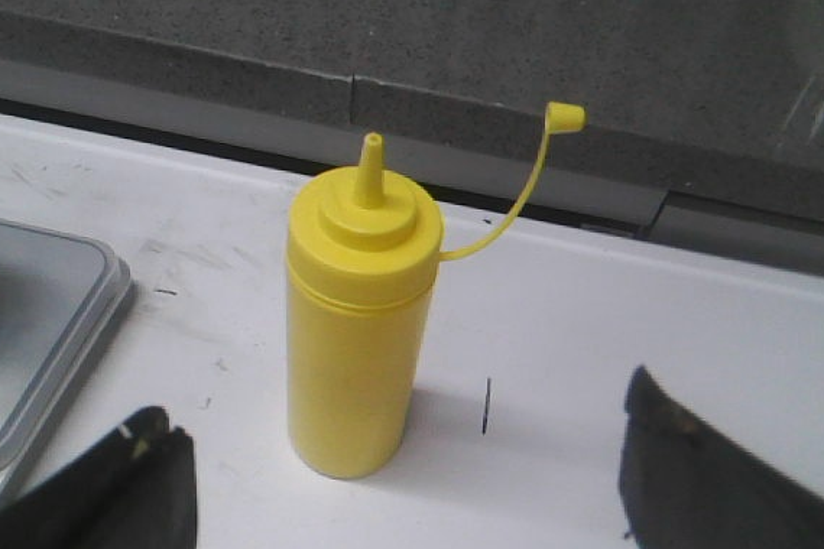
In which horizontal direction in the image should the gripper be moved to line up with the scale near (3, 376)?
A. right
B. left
B. left
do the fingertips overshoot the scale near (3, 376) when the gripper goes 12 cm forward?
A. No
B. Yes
A. No
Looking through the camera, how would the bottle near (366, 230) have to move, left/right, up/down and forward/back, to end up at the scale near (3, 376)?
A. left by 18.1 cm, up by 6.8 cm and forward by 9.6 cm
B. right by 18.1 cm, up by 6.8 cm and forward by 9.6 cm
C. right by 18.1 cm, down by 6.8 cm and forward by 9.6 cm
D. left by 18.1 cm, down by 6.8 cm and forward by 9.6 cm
D. left by 18.1 cm, down by 6.8 cm and forward by 9.6 cm
